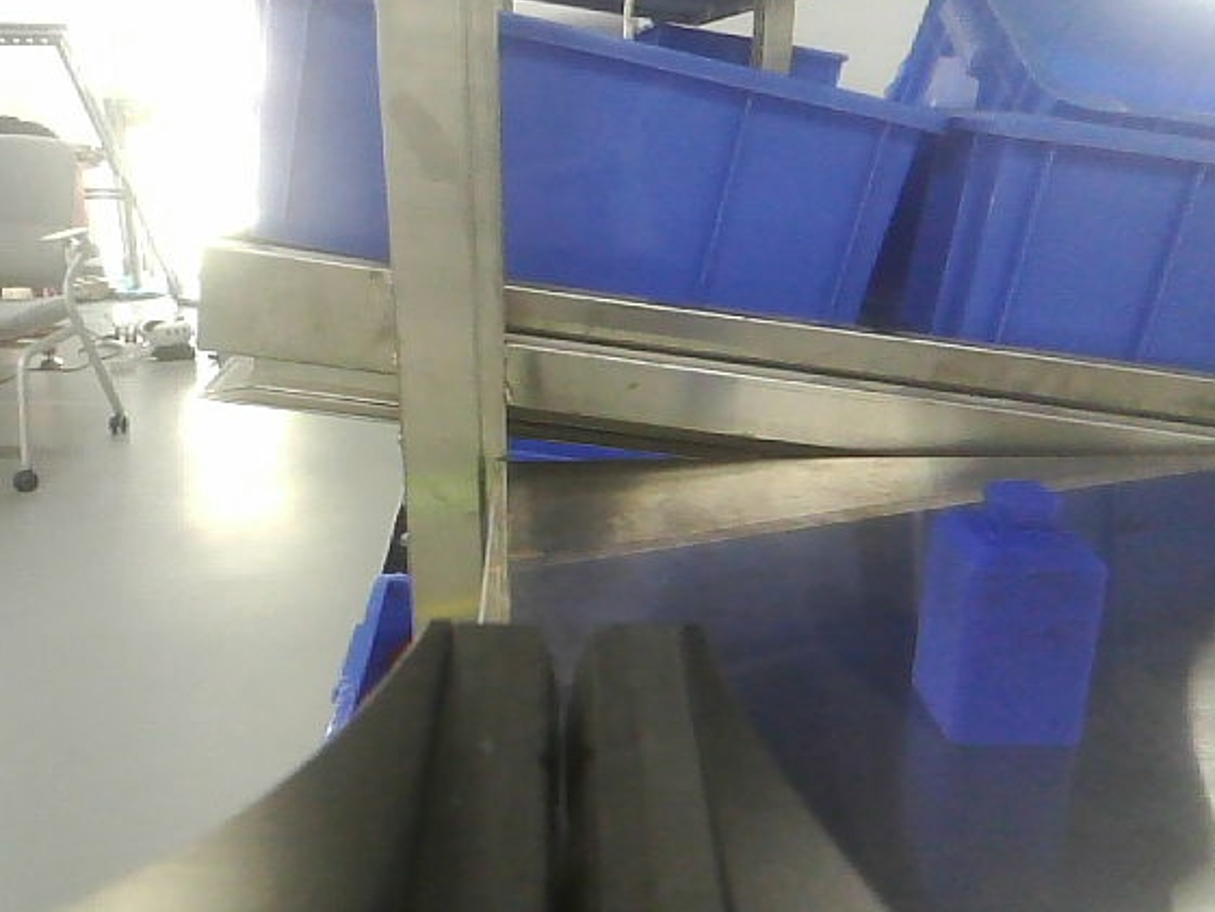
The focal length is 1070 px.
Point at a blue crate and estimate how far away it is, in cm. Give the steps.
Pixel: (1070, 237)
Edge pixels: (1072, 351), (1103, 126)
Size in the image = sqrt((1103 - 1072)**2 + (351 - 126)**2) = 227 px
Actual size ~ 14.7 cm
Distance from the camera = focal length * actual size / size in the image = 1070 * 14.7 / 227 = 69.3 cm
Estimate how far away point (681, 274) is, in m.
0.75
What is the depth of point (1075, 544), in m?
0.36
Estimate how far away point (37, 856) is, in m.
1.41
